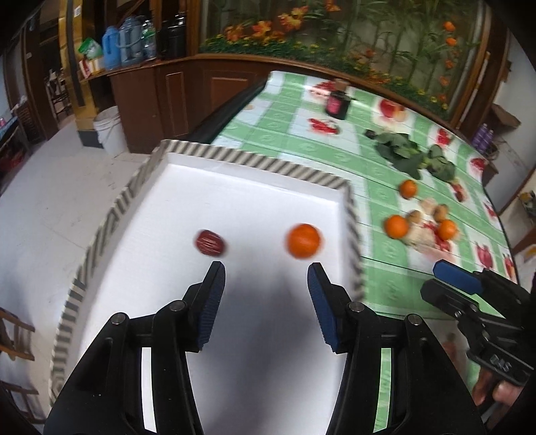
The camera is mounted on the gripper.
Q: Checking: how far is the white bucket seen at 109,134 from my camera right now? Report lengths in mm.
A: 1227mm
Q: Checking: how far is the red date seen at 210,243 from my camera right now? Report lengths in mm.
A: 171mm
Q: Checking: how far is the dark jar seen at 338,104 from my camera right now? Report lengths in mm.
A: 390mm
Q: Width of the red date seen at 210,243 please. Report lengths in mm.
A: 29mm
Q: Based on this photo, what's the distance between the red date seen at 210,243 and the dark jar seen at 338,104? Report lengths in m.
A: 0.412m
